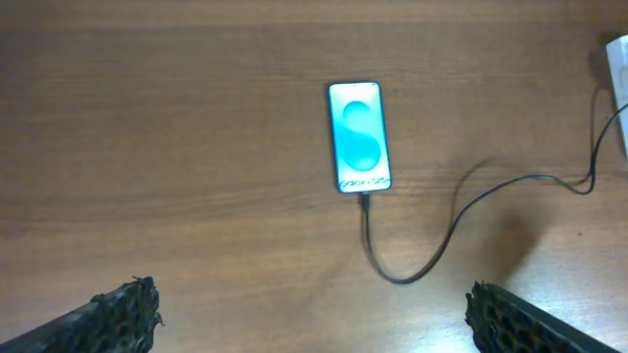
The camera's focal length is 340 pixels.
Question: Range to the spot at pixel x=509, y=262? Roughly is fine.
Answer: About 19 inches from the camera.

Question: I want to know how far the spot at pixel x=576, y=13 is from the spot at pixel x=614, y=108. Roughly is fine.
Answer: Just about 7 inches.

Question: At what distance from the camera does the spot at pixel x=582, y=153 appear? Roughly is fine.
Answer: I'd estimate 21 inches.

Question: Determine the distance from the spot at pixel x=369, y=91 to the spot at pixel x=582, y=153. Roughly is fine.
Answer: approx 14 inches

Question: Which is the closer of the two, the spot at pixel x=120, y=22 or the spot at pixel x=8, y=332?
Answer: the spot at pixel x=8, y=332

